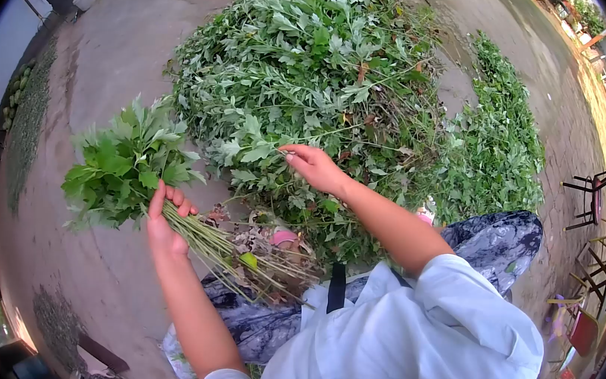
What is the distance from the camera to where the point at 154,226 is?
25.4cm

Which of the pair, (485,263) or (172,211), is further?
(485,263)

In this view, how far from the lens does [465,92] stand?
786 millimetres

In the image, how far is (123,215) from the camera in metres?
0.240

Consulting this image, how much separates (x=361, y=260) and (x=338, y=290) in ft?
1.215

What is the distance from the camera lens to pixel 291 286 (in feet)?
1.294

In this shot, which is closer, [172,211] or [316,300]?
[172,211]

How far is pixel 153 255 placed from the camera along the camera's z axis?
10.11 inches

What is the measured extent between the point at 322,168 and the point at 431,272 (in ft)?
0.771

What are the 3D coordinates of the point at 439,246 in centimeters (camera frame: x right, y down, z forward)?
(21.7, 8.9, 30.8)

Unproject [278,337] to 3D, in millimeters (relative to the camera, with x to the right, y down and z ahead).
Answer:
(-47, 281, 367)

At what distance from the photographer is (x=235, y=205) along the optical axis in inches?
30.58

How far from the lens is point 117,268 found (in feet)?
2.375

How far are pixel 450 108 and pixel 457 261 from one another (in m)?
0.782

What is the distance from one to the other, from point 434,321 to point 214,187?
730 millimetres

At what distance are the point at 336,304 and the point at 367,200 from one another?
0.193m

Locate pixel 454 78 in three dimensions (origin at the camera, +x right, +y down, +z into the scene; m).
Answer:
(0.686, -0.504, 0.774)

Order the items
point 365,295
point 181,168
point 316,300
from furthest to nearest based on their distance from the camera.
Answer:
1. point 316,300
2. point 365,295
3. point 181,168

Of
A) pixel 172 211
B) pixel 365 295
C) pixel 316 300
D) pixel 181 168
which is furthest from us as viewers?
pixel 316 300

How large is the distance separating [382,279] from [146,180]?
0.392 metres

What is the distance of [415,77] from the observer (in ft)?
1.512

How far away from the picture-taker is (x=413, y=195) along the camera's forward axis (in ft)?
2.178
